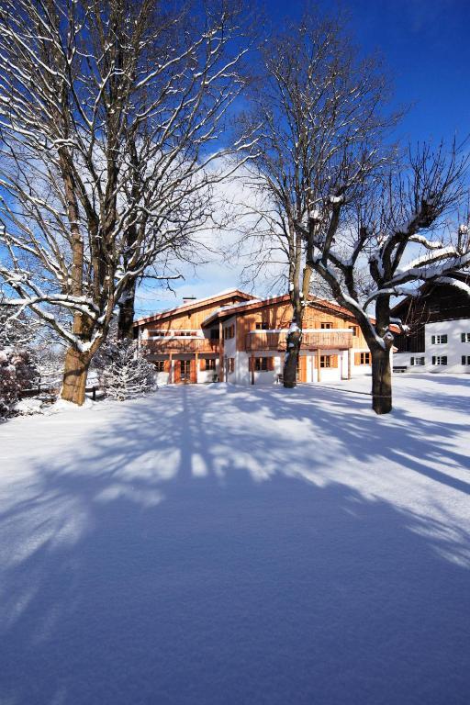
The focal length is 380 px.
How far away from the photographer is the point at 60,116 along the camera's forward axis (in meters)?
11.3

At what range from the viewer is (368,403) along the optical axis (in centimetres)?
1325

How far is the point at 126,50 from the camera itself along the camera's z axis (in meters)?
10.8

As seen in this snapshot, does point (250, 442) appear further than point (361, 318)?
No

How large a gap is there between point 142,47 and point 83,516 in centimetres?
1326

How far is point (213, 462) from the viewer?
582 cm

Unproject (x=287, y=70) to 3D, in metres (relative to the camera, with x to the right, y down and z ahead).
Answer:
(2.26, -12.06, 16.19)

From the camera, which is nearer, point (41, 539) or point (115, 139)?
point (41, 539)

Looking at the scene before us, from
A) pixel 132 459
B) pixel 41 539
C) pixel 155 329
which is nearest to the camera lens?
pixel 41 539

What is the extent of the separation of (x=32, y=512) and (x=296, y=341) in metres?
16.2

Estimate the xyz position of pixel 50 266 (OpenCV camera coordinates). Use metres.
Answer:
(-5.99, -2.80, 12.34)

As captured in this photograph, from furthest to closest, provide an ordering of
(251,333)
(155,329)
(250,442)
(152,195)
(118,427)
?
(155,329) → (251,333) → (152,195) → (118,427) → (250,442)

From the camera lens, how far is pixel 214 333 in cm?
3088

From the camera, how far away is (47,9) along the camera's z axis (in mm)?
9953

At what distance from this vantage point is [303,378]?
88.0 feet

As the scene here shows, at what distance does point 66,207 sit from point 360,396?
13338mm

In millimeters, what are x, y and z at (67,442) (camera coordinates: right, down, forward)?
(-3160, 1706, 7145)

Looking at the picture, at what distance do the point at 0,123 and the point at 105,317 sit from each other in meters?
5.93

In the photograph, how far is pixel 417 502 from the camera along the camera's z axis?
4.02 metres

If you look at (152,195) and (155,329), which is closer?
(152,195)

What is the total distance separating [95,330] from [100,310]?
2.61 ft

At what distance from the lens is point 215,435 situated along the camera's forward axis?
7867 mm

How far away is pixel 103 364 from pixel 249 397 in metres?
6.31
